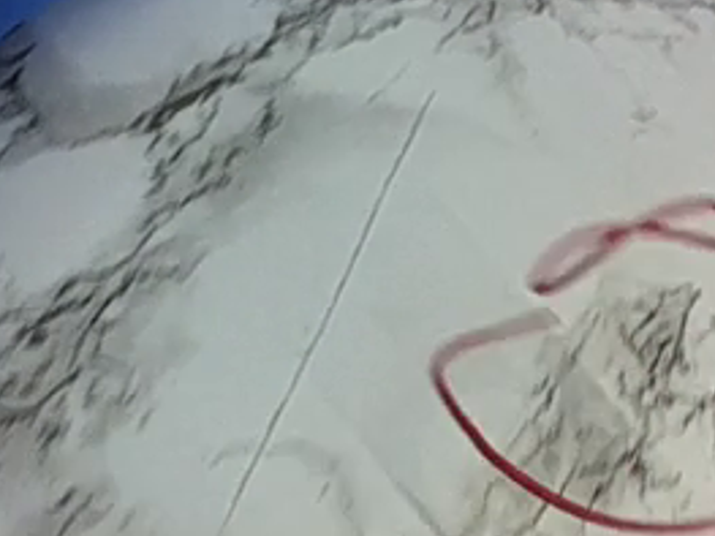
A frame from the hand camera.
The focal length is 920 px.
* **measured depth of the spot at pixel column 210, row 442 (inches):** 6
* **measured depth of the spot at pixel column 341, row 507 (inches):** 6
* **measured depth of the spot at pixel column 504, row 303 (inches):** 8
* **measured depth of the spot at pixel column 542, row 365 (inches):** 7
* **measured depth of the spot at pixel column 101, row 189 (inches):** 7
* **measured depth of the spot at pixel column 580, row 444 (inches):** 7
* **the spot at pixel column 275, row 428 distance from lens (inches):** 6
